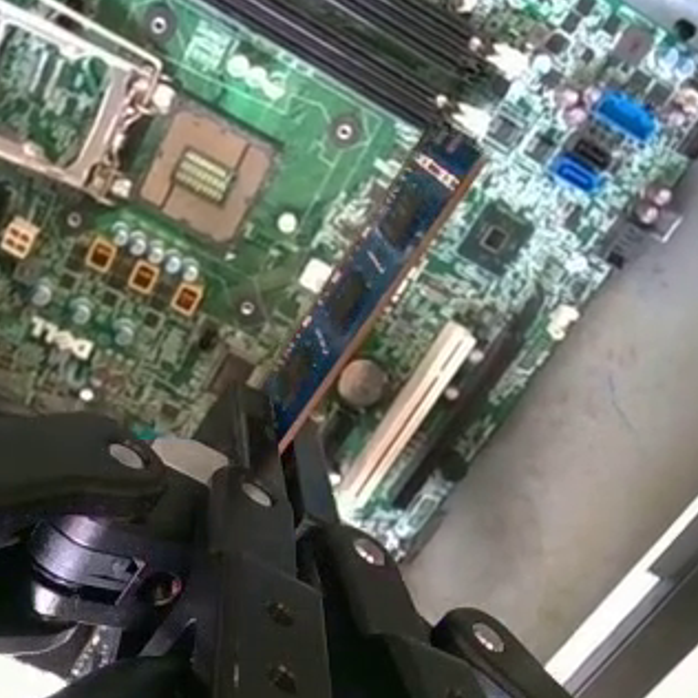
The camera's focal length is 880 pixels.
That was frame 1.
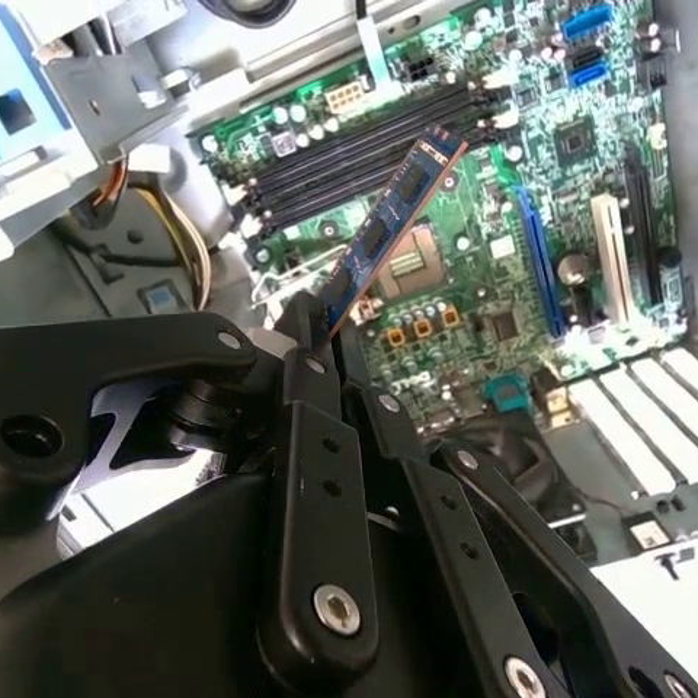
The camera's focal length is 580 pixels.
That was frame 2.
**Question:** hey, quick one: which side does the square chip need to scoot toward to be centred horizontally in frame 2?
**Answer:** left

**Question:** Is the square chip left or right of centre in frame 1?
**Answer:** left

